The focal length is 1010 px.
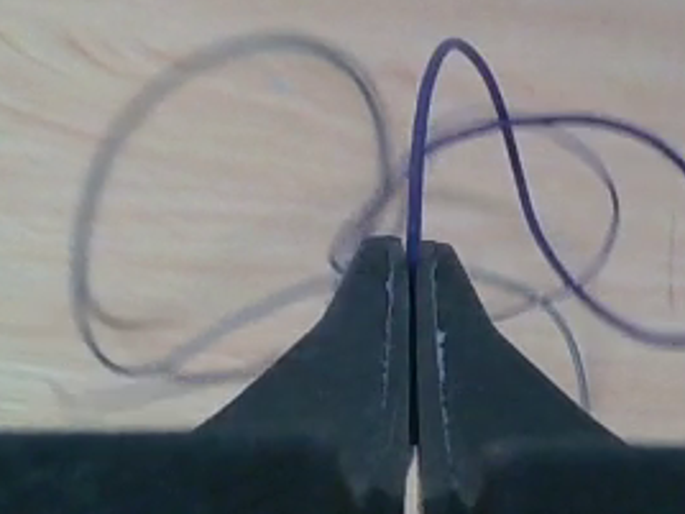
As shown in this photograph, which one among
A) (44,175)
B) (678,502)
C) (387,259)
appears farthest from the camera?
(44,175)

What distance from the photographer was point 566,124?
16.12 inches

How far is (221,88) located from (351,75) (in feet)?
0.186

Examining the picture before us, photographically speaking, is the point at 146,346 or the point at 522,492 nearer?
the point at 522,492

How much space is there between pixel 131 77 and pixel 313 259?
117 millimetres

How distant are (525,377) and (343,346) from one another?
0.062 feet

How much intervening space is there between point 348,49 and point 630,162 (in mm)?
129

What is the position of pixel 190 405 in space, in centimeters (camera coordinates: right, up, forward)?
(-5.9, -5.7, 41.0)

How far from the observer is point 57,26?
0.456 metres

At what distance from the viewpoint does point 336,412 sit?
0.085 meters

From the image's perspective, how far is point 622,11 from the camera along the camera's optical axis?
416 millimetres

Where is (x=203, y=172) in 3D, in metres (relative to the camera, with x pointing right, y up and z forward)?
(-0.058, 0.036, 0.430)

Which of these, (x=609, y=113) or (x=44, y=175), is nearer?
(x=609, y=113)

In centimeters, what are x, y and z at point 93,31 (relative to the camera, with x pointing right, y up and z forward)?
(-11.1, 10.1, 45.2)

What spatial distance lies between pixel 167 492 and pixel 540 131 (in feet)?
1.278

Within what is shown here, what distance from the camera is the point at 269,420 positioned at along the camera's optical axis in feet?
0.273

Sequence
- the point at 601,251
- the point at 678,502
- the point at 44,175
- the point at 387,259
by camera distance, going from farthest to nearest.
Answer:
the point at 44,175, the point at 601,251, the point at 387,259, the point at 678,502

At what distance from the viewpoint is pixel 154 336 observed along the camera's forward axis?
0.418 m

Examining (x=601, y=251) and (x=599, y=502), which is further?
(x=601, y=251)

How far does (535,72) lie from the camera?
417 millimetres

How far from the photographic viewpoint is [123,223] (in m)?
0.431

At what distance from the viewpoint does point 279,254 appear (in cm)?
41.7

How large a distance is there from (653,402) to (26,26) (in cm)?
31.5
